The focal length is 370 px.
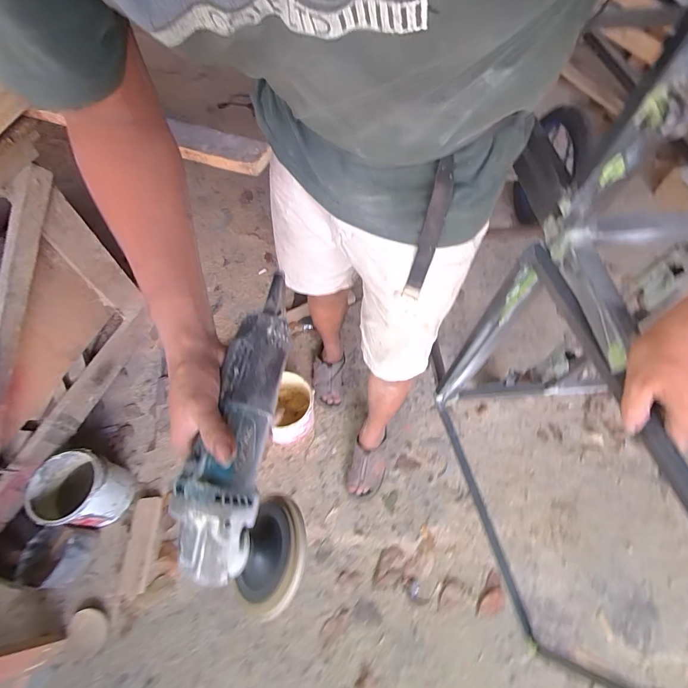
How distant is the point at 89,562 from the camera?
3.495 ft

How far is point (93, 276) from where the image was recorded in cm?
100.7

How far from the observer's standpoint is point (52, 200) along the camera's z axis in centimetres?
83.0

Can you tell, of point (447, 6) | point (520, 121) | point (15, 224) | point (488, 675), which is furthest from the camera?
point (488, 675)

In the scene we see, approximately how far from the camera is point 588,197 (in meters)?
0.402

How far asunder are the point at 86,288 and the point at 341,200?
0.925m

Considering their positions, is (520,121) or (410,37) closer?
(410,37)

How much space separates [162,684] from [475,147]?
1332 millimetres

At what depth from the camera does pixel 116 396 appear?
1283 mm

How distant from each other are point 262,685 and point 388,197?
1.162 meters

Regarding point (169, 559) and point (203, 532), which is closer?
point (203, 532)

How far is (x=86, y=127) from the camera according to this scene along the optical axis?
13.22 inches

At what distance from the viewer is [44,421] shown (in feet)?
3.307

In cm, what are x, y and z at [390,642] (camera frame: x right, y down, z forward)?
(12.1, 77.5, 96.4)

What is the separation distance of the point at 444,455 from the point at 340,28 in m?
1.181

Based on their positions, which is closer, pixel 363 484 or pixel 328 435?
pixel 363 484

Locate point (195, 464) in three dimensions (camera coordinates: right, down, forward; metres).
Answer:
(-0.129, 0.104, 0.321)

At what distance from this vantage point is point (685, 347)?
13.34 inches

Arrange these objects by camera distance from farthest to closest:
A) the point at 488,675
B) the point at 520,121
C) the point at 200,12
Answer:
1. the point at 488,675
2. the point at 520,121
3. the point at 200,12

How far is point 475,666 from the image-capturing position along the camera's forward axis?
942 mm

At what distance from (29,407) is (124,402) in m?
0.319

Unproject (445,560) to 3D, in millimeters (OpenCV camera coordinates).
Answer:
(291, 620, 1064)

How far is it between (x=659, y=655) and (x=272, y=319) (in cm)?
131.4
